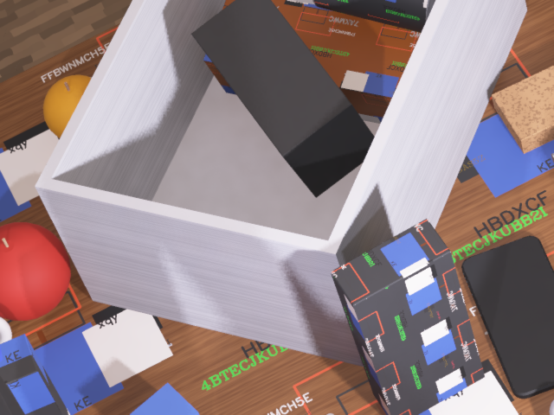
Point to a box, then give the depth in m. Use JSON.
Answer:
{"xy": [286, 92], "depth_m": 1.921}

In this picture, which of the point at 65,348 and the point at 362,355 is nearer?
the point at 362,355

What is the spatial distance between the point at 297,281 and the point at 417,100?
17.5 cm

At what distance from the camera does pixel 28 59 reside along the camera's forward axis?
121.60 inches

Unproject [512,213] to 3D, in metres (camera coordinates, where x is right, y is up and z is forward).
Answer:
(0.196, -0.005, 1.985)

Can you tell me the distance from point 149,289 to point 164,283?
0.02 m

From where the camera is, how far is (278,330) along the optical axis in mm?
1936

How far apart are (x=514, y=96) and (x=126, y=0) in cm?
116.7

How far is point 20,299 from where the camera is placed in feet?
6.48

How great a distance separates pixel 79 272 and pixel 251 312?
16.0 cm

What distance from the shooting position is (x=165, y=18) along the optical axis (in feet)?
6.63

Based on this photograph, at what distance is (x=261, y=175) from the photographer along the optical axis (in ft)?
6.75

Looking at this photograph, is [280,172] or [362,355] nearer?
[362,355]

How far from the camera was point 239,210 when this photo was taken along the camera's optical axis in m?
2.04

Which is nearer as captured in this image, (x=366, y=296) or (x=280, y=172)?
(x=366, y=296)

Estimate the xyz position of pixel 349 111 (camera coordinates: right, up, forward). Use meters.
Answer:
(0.058, 0.076, 1.907)

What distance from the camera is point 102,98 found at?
1.94 m

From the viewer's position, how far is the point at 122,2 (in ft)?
10.21
